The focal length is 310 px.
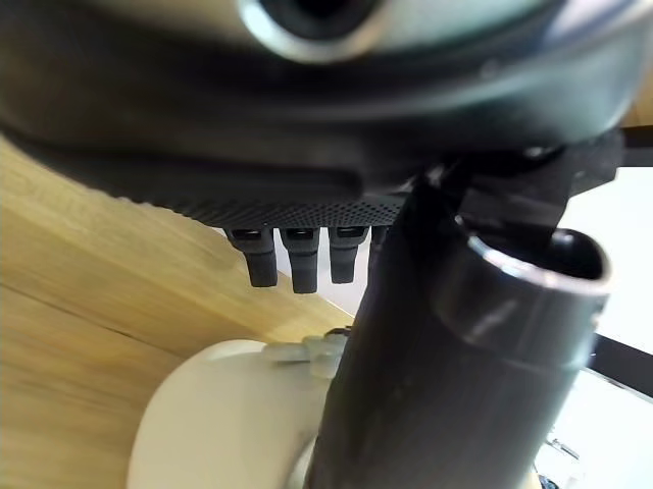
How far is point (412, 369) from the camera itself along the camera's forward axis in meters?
0.061

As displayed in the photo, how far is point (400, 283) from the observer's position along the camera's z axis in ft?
0.205

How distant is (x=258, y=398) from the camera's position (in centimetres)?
16.3

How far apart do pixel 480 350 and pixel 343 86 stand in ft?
0.161

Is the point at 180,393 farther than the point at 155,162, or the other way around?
the point at 180,393

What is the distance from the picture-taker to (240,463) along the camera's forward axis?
143 mm

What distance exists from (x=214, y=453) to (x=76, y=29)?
0.564ft

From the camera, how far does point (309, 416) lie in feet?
0.495

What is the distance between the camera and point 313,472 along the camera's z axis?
0.291 feet

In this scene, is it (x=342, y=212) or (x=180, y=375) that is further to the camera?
(x=180, y=375)

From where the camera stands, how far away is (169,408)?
182mm

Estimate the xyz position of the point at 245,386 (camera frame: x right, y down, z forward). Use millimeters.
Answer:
(-53, 72, 171)

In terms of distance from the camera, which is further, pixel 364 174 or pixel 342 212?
pixel 342 212

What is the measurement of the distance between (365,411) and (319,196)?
5.0 centimetres

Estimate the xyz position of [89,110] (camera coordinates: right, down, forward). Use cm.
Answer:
(-4.1, -2.4, 4.9)

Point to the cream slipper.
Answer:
[219,433]

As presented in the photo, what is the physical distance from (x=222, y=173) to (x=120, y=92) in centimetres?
1.9

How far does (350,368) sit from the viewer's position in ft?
0.248
